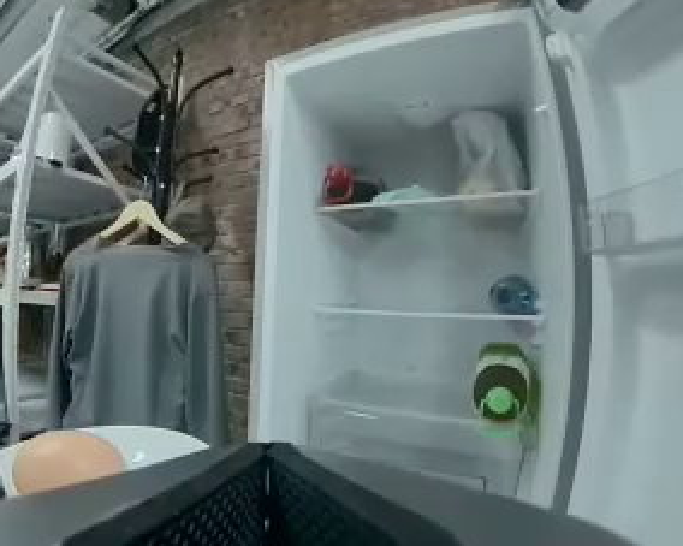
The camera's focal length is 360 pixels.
(1) what depth is the egg at
Report lengths in mm. Write 'null' for anything that's not in the picture.
Solution: It's 125 mm away.
(2) Is the surface at (232,27) more distant from the camera than 900 mm? Return a boolean.
Solution: true
(3) In terms of distance to the camera, which is greater: the surface at (253,18) or the surface at (297,58)?
Solution: The surface at (253,18) is deeper.
